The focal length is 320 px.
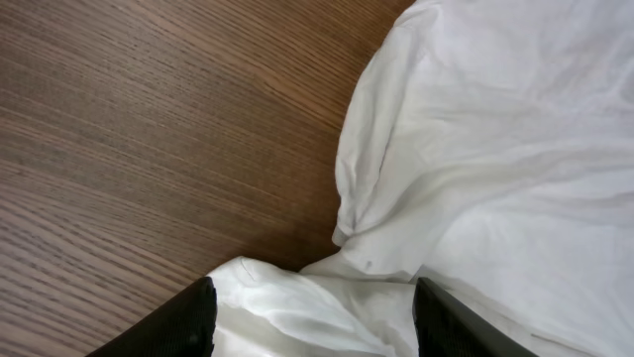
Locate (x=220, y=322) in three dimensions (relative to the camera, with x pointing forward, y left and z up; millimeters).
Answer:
(205, 62, -92)

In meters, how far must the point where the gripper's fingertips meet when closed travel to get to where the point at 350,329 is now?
0.12

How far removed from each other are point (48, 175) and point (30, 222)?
3.1cm

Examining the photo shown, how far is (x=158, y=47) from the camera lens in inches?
7.30

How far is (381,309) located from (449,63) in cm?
16.6

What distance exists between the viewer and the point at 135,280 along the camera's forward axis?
0.20 m

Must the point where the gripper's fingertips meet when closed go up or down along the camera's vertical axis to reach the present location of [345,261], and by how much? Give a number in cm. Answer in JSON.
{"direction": "down", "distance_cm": 1.9}

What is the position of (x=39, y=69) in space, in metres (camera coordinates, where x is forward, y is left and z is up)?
(0.177, 0.155, 0.061)

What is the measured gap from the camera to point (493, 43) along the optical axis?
8.47 inches

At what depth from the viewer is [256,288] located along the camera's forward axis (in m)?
0.20

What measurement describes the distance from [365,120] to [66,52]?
17.7cm

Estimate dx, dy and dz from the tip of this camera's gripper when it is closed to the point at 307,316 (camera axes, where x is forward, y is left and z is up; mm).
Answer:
(100, 5, -50)

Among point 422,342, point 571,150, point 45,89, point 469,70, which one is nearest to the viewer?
point 422,342

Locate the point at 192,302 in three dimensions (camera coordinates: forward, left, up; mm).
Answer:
(78, 30, -30)

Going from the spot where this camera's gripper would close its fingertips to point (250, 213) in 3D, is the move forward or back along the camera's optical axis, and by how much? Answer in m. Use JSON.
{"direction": "forward", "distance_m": 0.112}

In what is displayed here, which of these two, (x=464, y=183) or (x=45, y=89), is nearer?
(x=45, y=89)

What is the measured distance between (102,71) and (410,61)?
0.611 ft

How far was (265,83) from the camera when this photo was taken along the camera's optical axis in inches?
7.78

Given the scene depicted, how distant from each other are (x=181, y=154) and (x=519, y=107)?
9.06 inches

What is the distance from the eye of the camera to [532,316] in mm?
253

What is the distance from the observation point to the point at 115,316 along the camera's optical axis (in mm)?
203

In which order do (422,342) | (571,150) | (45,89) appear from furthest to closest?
(571,150)
(45,89)
(422,342)

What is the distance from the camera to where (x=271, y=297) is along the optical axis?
19.6 cm

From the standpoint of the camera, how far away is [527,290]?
24.9cm

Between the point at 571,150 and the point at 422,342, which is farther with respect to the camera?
the point at 571,150

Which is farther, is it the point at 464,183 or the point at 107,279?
the point at 464,183

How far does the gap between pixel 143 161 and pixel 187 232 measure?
0.05m
